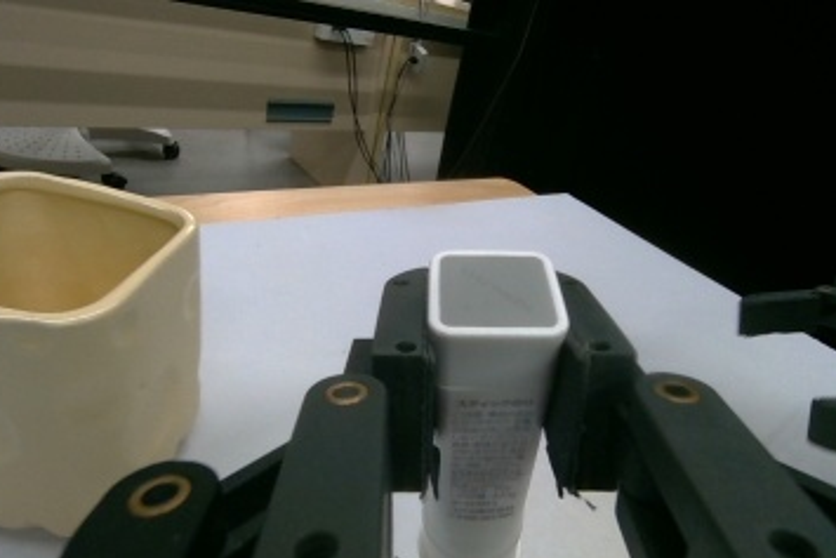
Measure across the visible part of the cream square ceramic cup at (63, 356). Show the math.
True span ≈ 13.3 cm
Edges: (63, 180), (63, 533)
Span in the image = 533 - 180 = 353 px
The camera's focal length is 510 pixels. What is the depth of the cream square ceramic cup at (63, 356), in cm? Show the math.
Depth = focal length × true span / span in the image = 510 × 13.3 / 353 = 19.2 cm
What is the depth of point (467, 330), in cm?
8.2
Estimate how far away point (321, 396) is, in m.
0.070
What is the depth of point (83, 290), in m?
0.219
